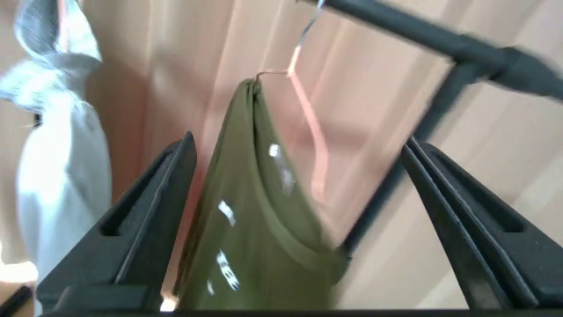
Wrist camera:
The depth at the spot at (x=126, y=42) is 49.7 centimetres.
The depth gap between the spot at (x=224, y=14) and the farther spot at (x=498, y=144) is 7.8 centimetres.
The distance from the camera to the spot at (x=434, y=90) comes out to 49.1 centimetres.
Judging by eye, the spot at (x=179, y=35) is 47.9 centimetres from the camera.
